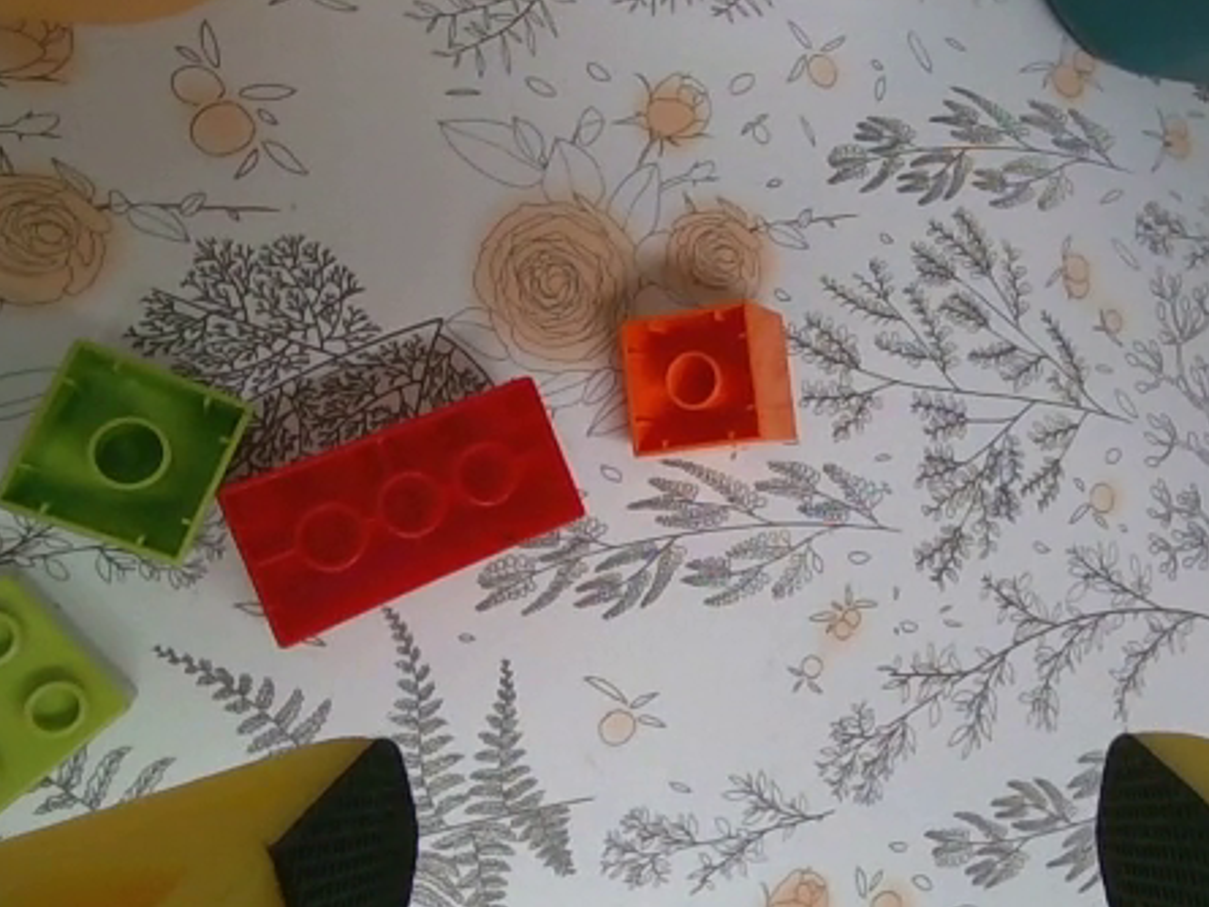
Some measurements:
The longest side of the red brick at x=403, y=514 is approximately six centimetres.
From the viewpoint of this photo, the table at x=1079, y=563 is thirty-one centimetres away.
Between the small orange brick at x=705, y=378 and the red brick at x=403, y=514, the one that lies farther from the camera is the small orange brick.
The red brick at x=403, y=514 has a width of three centimetres.
